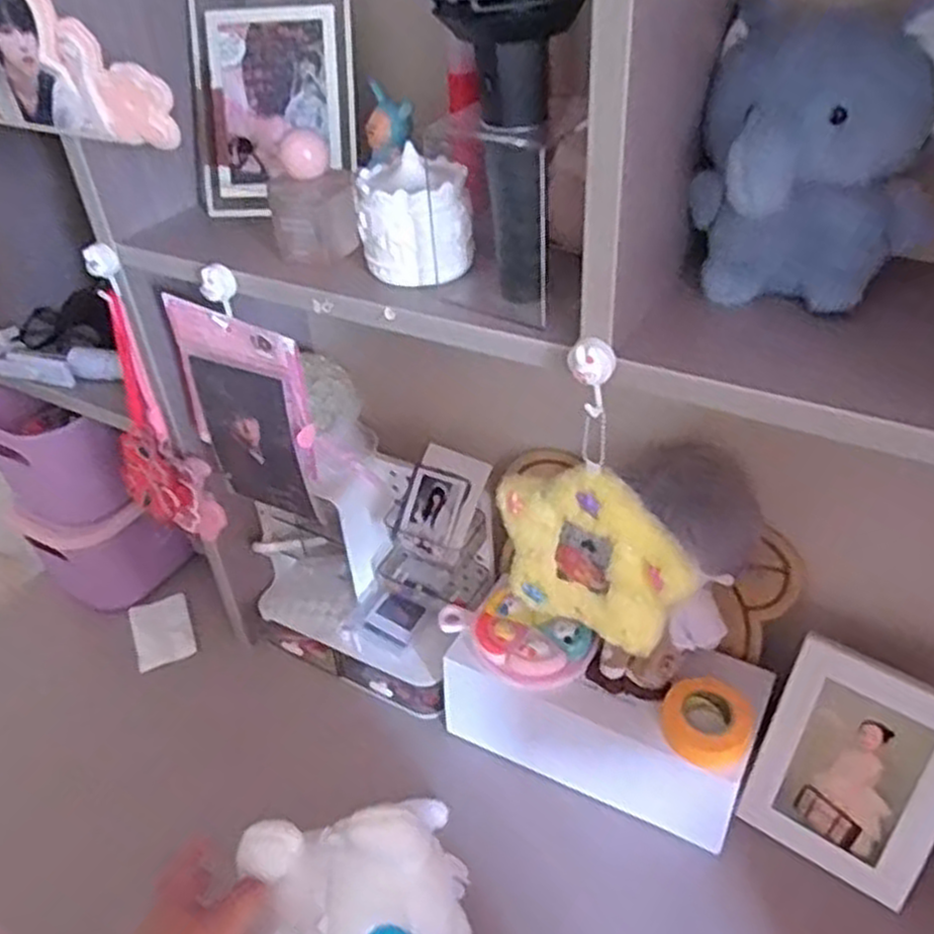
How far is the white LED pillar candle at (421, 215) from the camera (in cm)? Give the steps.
Opposite edges: (410, 141), (410, 288)
Physical size ≈ 9.7 cm
Apparent size = 288 - 141 = 147 px
Focal length ≈ 810 px
Distance from the camera = focal length * physical size / apparent size = 810 * 9.7 / 147 = 53.4 cm
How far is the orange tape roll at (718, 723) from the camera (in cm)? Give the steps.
Opposite edges: (659, 722), (756, 722)
Physical size ≈ 8.2 cm
Apparent size = 756 - 659 = 97 px
Distance from the camera = focal length * physical size / apparent size = 810 * 8.2 / 97 = 68.5 cm
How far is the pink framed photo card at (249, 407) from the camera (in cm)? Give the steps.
Opposite edges: (164, 292), (317, 522)
Physical size ≈ 22.9 cm
Apparent size = sqrt((317 - 164)^2 + (522 - 292)^2) = 276 px
Distance from the camera = focal length * physical size / apparent size = 810 * 22.9 / 276 = 67.2 cm
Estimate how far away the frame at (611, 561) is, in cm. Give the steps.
Opposite edges: (498, 486), (671, 611)
Physical size ≈ 14.3 cm
Apparent size = sqrt((671 - 498)^2 + (611 - 486)^2) = 213 px
Distance from the camera = focal length * physical size / apparent size = 810 * 14.3 / 213 = 54.4 cm
